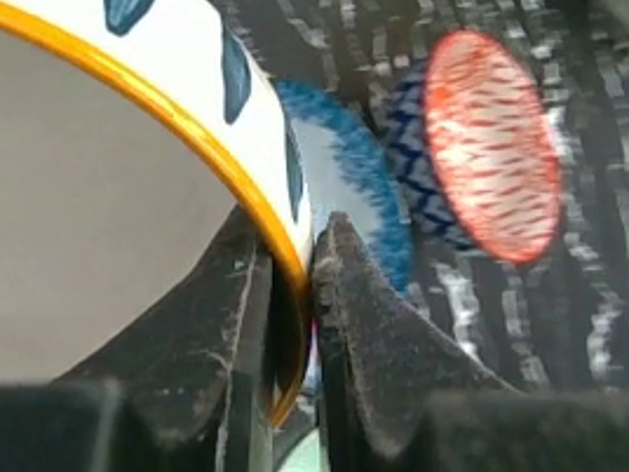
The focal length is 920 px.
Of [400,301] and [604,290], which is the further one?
[604,290]

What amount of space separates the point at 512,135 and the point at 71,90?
1.248ft

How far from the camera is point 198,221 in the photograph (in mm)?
154

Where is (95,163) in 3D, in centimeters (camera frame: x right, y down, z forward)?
(-3.7, -1.3, 15.7)

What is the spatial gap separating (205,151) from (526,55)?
0.555 m

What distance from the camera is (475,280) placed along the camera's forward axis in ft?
1.695

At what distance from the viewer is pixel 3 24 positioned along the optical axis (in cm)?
9.8

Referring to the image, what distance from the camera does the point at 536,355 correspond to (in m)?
0.547

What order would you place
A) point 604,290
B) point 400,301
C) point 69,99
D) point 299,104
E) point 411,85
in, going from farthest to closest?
point 604,290
point 411,85
point 299,104
point 69,99
point 400,301

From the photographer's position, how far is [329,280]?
4.43 inches

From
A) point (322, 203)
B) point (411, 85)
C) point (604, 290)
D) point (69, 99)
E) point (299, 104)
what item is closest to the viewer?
point (69, 99)

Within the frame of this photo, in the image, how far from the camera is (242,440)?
0.079 meters

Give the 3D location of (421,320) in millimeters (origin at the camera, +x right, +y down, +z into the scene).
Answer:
(11, 9, 100)

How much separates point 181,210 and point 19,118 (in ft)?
0.103

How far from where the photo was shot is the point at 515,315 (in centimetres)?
54.1

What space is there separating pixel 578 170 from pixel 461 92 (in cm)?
18.8

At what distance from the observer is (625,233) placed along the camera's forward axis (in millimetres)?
677

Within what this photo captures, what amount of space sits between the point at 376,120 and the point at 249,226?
0.357 metres

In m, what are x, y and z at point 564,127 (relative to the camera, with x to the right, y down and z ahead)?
(0.175, -0.076, 0.643)

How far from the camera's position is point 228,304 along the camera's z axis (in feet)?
0.339

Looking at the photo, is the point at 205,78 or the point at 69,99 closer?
the point at 205,78

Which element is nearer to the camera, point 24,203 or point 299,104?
point 24,203

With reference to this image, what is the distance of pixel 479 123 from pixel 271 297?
0.395 metres
